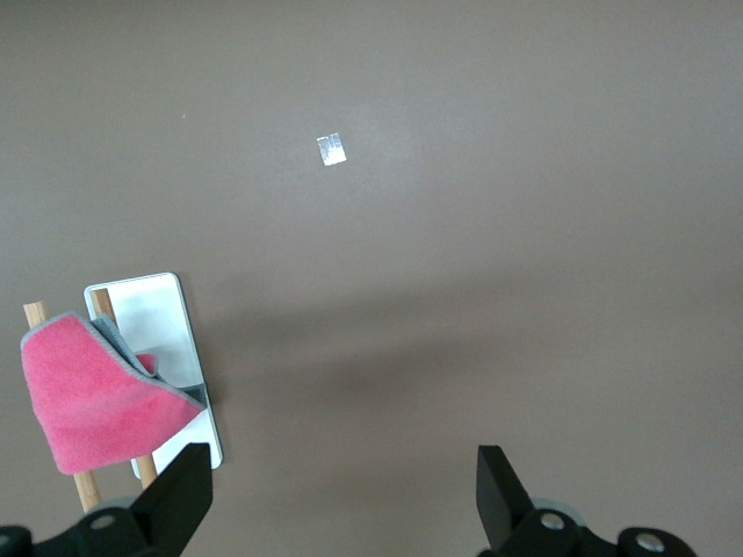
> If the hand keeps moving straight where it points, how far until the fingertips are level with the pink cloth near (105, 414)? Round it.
Around 23 centimetres.
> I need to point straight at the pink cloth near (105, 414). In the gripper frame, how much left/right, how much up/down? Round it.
23 centimetres to the left and 8 centimetres down.
